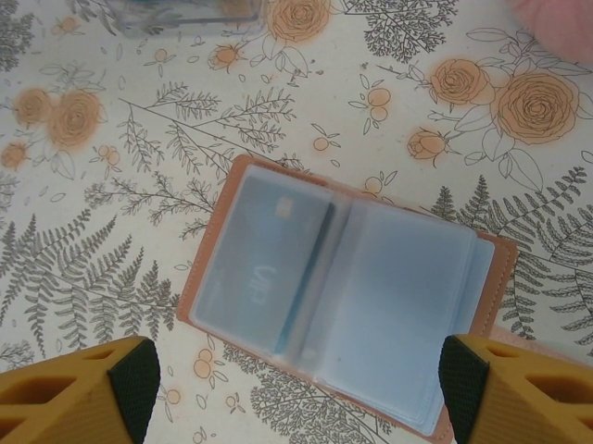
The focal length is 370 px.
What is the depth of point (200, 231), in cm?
22.3
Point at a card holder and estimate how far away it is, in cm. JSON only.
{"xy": [343, 287], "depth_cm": 18.8}
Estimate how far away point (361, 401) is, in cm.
18.0
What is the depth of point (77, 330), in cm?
23.2
